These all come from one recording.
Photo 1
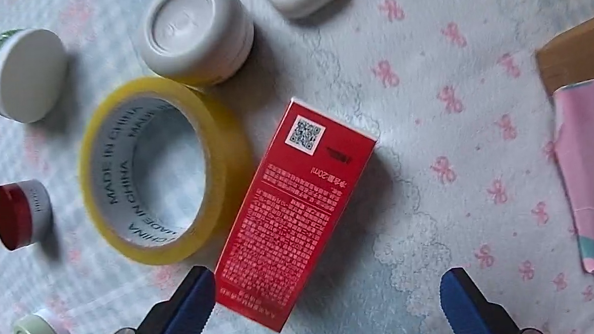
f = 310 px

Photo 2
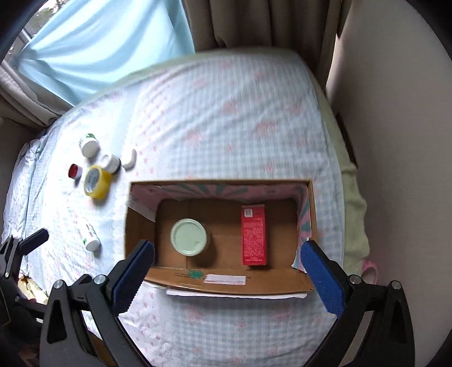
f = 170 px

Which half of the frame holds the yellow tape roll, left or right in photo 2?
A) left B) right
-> A)
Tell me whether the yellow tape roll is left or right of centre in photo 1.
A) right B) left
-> B)
